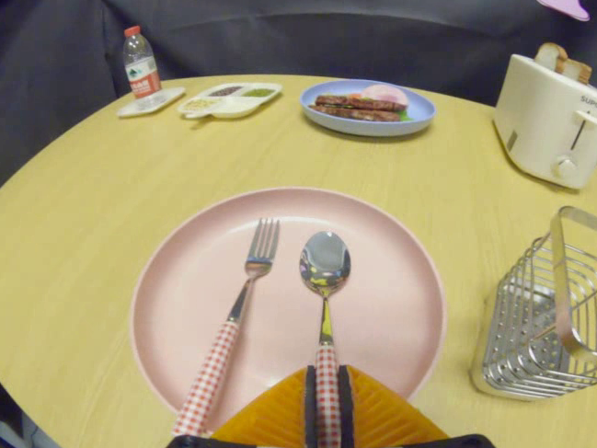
> How far back from the lens is the spoon @ (325, 291)?
187 millimeters
> For my depth test, please say which of the spot at (298, 204) and the round pink plate @ (182, 291) is the farther object.
The spot at (298, 204)
> how far away is the spot at (218, 72) from the camera in this shot
716 millimeters
> hey which is further back, the fork @ (237, 309) or the spot at (182, 189)
The spot at (182, 189)
> In the actual world, the round pink plate @ (182, 291) is how far from the spoon @ (325, 291)?
99 millimeters
> The spot at (476, 262) and the spot at (201, 78): which is further from the camera?
The spot at (201, 78)
> Which object has the greater depth, the spot at (434, 37) or the spot at (497, 211)?
The spot at (434, 37)
